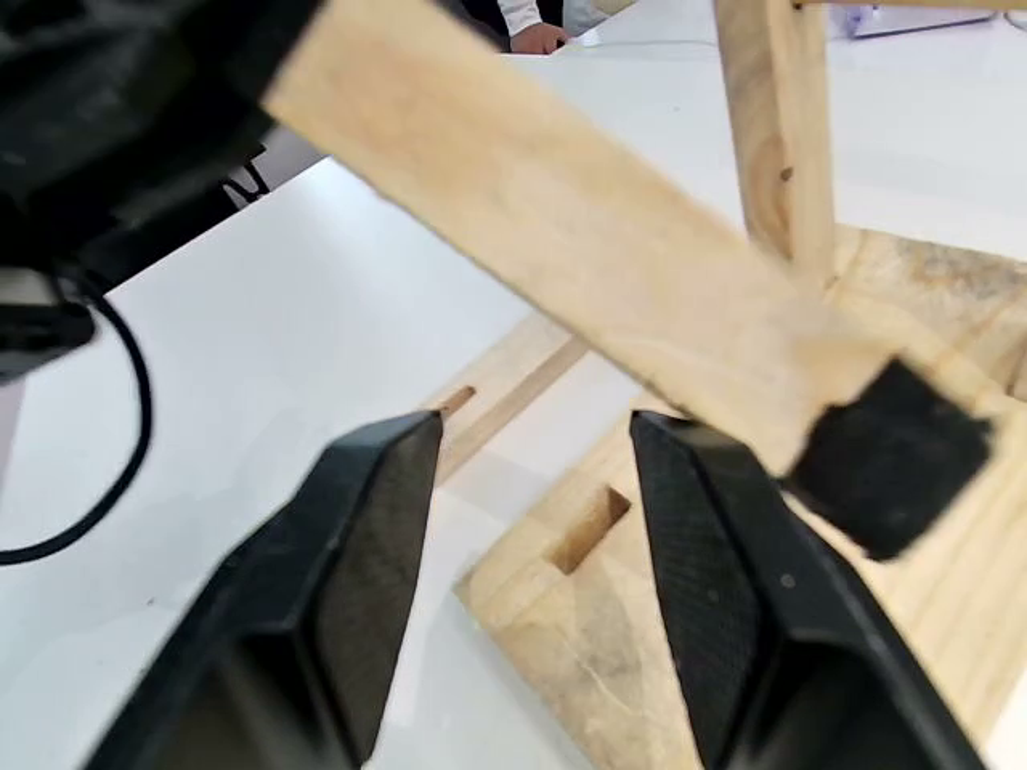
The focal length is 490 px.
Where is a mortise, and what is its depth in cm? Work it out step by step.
Pixel: (607, 506)
Edge pixels: (556, 565), (619, 494)
Apparent span = sqrt((619 - 556)^2 + (565 - 494)^2) = 95 px
Real span: about 3.5 cm
Distance from the camera = focal length * real span / apparent span = 490 * 3.5 / 95 = 18.1 cm
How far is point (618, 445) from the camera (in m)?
0.192
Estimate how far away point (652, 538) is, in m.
0.096
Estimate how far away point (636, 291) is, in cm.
7.9
